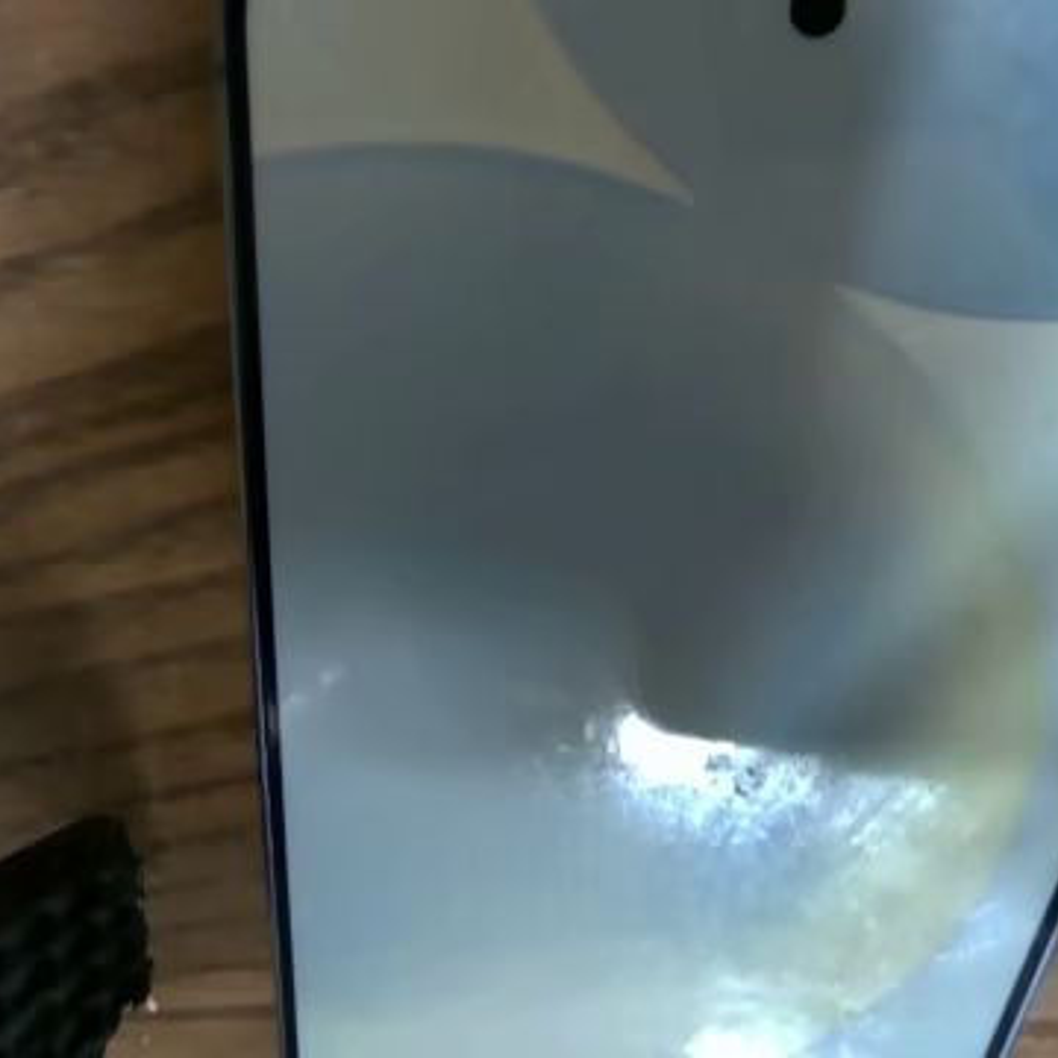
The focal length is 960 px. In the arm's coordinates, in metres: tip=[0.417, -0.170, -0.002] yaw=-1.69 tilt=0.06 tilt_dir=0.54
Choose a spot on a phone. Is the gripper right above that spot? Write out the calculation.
Phone: pixel (780, 307)
Where the gripper would land: (592, 868)
Error right in the picture ≈ 0.013 m
Error up in the picture ≈ 0.057 m
Picture right, in the arm's axes = (cos(yaw), sin(yaw)) = (cos(-1.69), sin(-1.69)) = (-0.119, -0.993)
Picture up, in the arm's axes = (-sin(yaw), cos(yaw)) = (0.993, -0.119)
Move = error right × picture right + error up × picture up = 0.013 × (-0.119, -0.993) + 0.057 × (0.993, -0.119) = (0.055, -0.020) m
New position = tip + move = (0.417, -0.170) + (0.055, -0.020) = (0.472, -0.190) m
Length of the move = √(0.055² + (-0.020)²) = 0.059 m
Lined up (within 0.02 m)? 0.059 ≥ 0.02, so no
